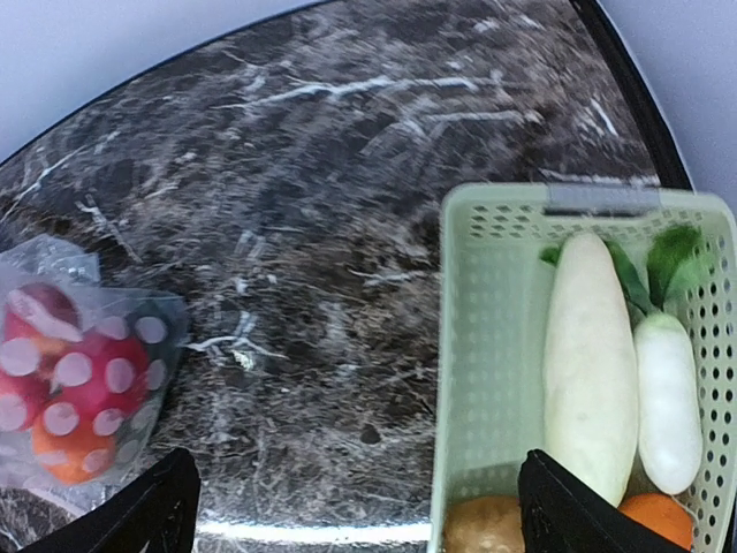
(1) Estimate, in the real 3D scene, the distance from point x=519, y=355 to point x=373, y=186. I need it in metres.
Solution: 0.183 m
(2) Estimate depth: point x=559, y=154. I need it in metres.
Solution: 0.300 m
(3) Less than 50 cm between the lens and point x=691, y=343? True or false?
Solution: true
